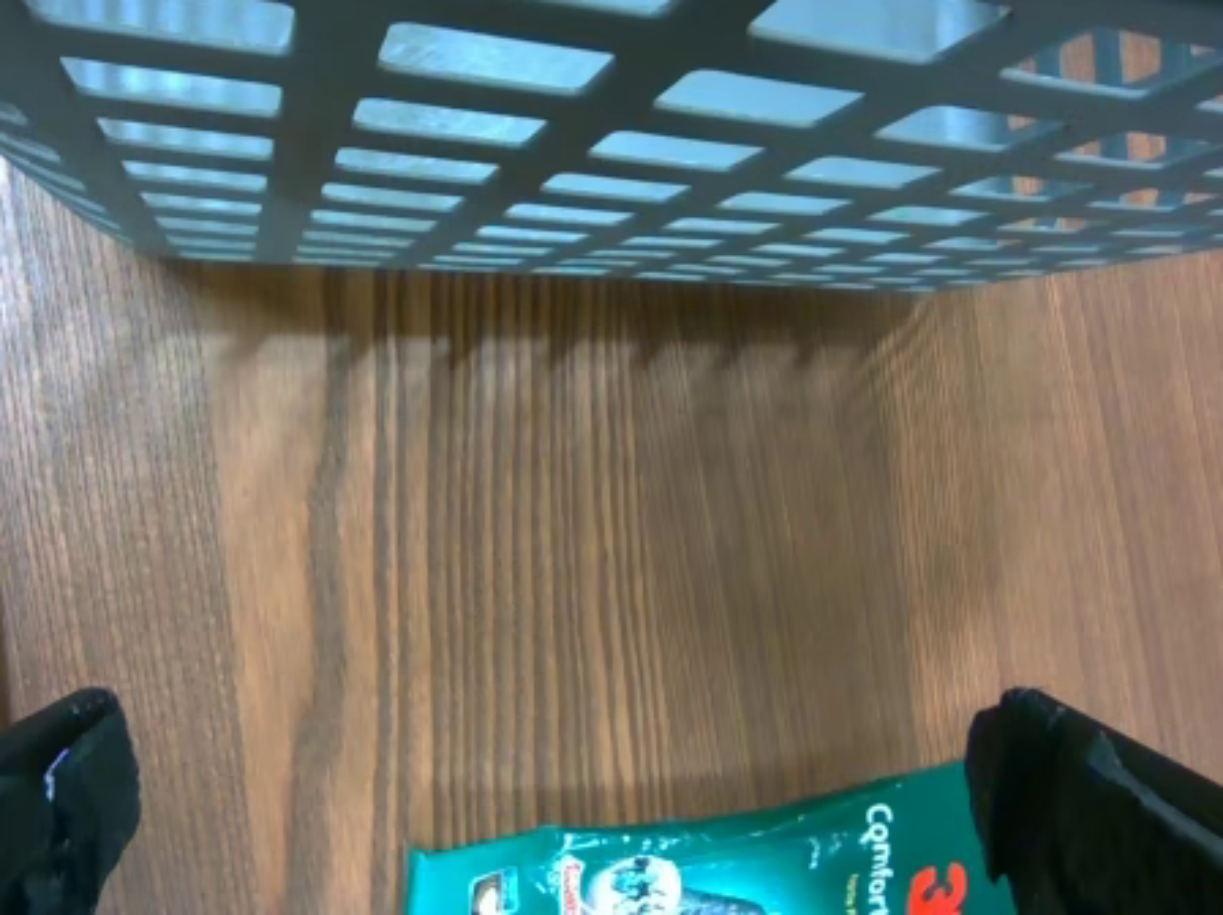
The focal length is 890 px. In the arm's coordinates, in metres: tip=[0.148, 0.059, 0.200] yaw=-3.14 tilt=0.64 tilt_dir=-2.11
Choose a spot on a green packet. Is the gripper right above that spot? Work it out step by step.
Green packet: pixel (867, 851)
Spot straight below the gripper: (325, 575)
Gap right in the picture ≈ 0.208 m
Gap up in the picture ≈ -0.109 m
Picture right, in the arm's axes = (cos(yaw), sin(yaw)) = (cos(-3.14), sin(-3.14)) = (-1.000, -0.002)
Picture up, in the arm's axes = (-sin(yaw), cos(yaw)) = (0.002, -1.000)
Move = gap right × picture right + gap up × picture up = 0.208 × (-1.000, -0.002) + (-0.109) × (0.002, -1.000) = (-0.208, 0.109) m
New position = tip + move = (0.148, 0.059) + (-0.208, 0.109) = (-0.060, 0.168) m
Distance to move = √((-0.208)² + 0.109²) = 0.235 m
Lined up (within 0.02 m)? 0.235 ≥ 0.02, so no
